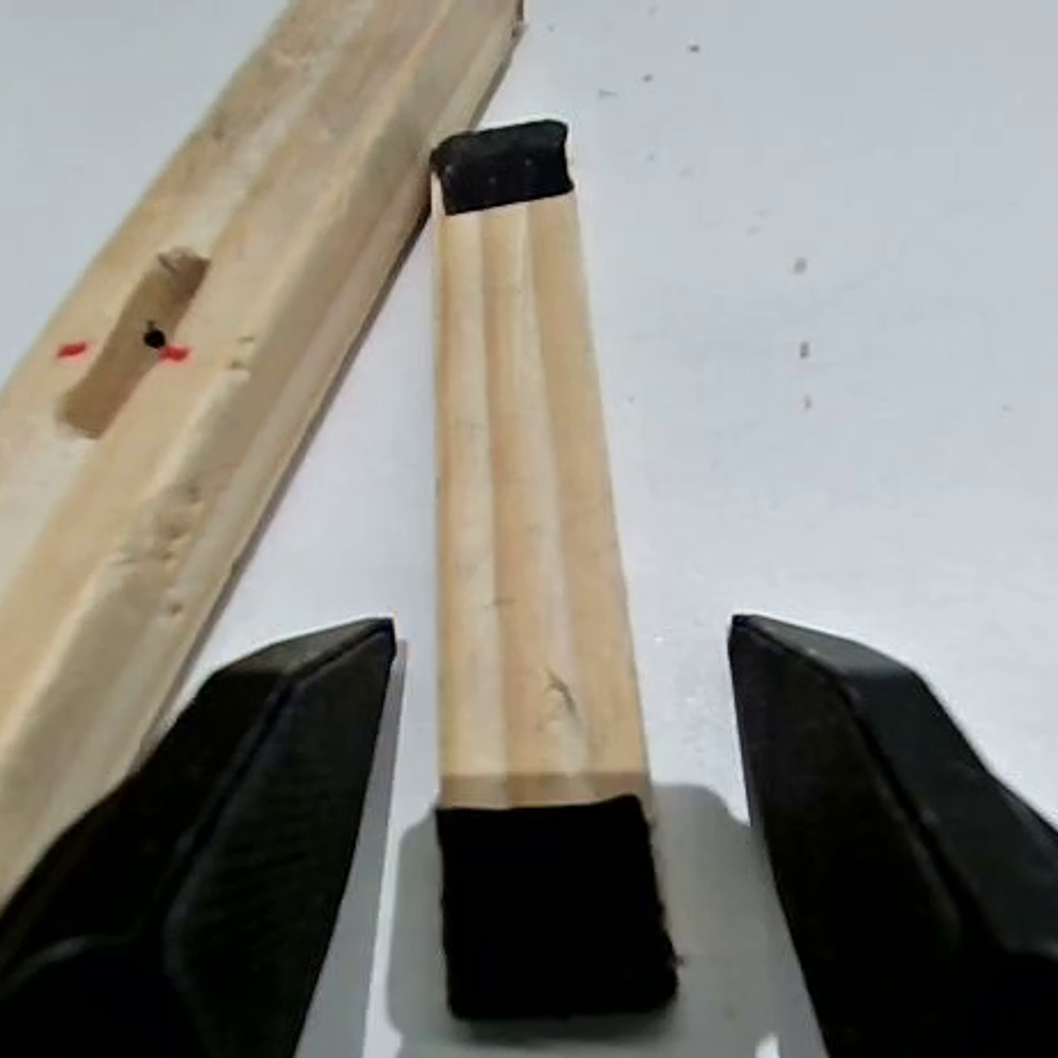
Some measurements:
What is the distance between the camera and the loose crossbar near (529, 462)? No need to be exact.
10 centimetres
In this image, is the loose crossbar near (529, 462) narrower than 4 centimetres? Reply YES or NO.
YES
